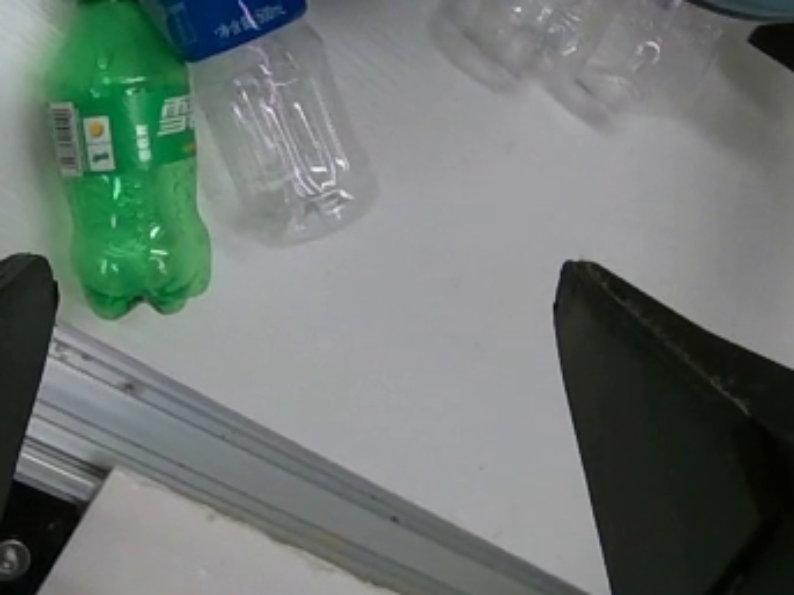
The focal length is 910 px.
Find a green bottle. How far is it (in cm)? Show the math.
Location: (114, 86)
Endpoints: (54, 138), (192, 121)
Span in pixels = √((192 - 54)² + (138 - 121)²) = 139 px
True span ≈ 5.8 cm
Distance from the camera = focal length × true span / span in pixels = 910 × 5.8 / 139 = 38.0 cm
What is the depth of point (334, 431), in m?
0.496
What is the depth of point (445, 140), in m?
0.502
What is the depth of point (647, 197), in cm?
56.2
